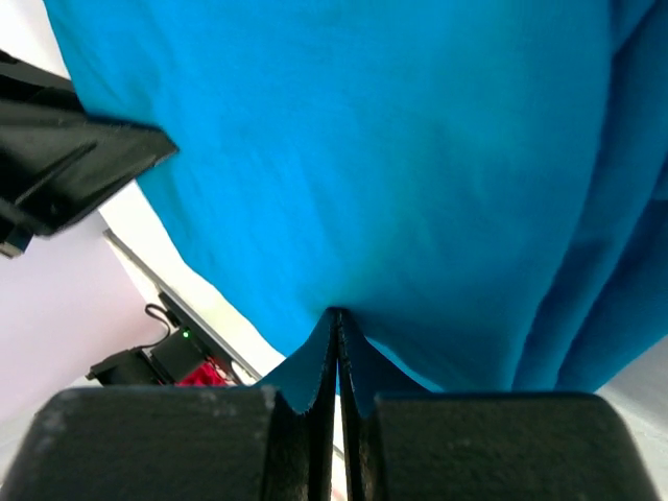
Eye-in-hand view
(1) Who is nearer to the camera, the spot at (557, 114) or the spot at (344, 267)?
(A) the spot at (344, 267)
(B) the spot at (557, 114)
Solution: B
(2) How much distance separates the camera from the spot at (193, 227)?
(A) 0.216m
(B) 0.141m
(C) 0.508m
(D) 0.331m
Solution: A
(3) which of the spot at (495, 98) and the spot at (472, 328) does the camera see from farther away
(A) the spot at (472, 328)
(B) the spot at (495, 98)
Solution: A
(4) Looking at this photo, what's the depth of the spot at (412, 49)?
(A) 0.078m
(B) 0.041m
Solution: A
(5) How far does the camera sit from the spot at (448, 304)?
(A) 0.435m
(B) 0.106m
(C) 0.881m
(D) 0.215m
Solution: B
